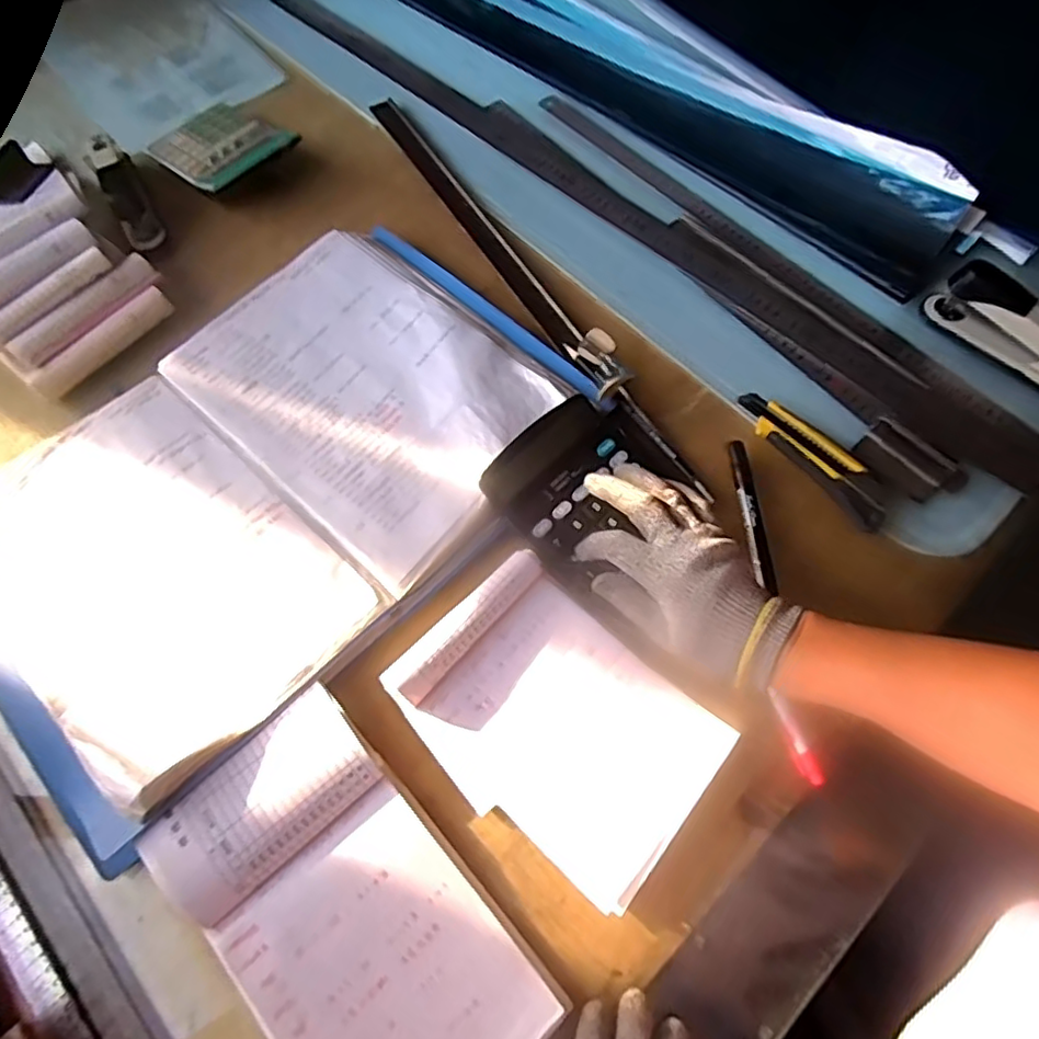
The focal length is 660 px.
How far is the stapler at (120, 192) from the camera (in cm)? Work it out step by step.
Opposite edges: (94, 135), (154, 250)
Physical size ≈ 12.9 cm
Size in pixels = √((154 - 94)² + (250 - 135)²) = 130 px
Depth = focal length × physical size / size in pixels = 660 × 12.9 / 130 = 65.5 cm
